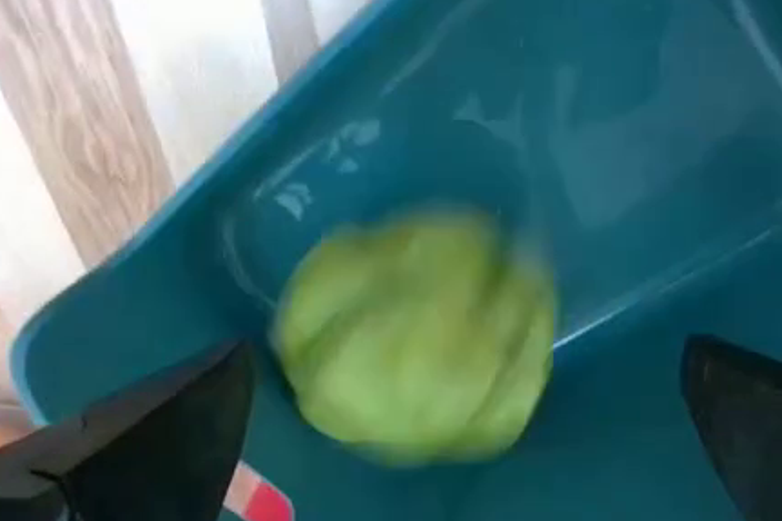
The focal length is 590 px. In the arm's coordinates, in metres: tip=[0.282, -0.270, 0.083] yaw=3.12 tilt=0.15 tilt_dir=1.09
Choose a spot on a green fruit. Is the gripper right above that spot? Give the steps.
Green fruit: pixel (418, 327)
Going straight down, the gripper lands at: (466, 274)
Error right in the picture ≈ -0.011 m
Error up in the picture ≈ -0.009 m
Picture right, in the arm's axes = (cos(yaw), sin(yaw)) = (cos(3.12), sin(3.12)) = (-1.000, 0.022)
Picture up, in the arm's axes = (-sin(yaw), cos(yaw)) = (-0.022, -1.000)
Move = error right × picture right + error up × picture up = -0.011 × (-1.000, 0.022) + (-0.009) × (-0.022, -1.000) = (0.011, 0.009) m
Goal = tip + move = (0.282, -0.270) + (0.011, 0.009) = (0.293, -0.261) m
Distance to move = √(0.011² + 0.009²) = 0.014 m
Lined up (within 0.02 m)? 0.014 < 0.02, so yes
